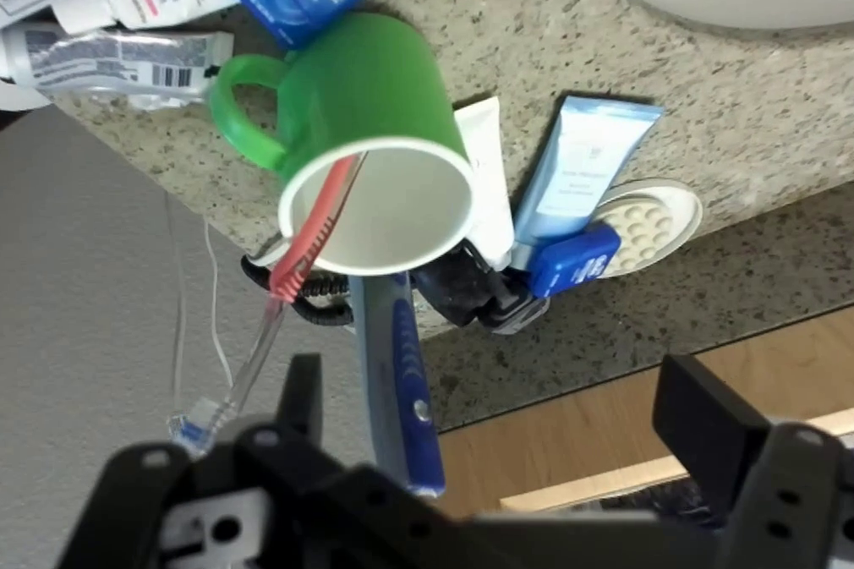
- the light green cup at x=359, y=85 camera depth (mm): 216
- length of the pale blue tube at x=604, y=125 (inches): 4.2
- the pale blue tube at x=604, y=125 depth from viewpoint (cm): 31.8
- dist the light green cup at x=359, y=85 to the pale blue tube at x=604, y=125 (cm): 16.0
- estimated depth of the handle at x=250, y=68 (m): 0.230
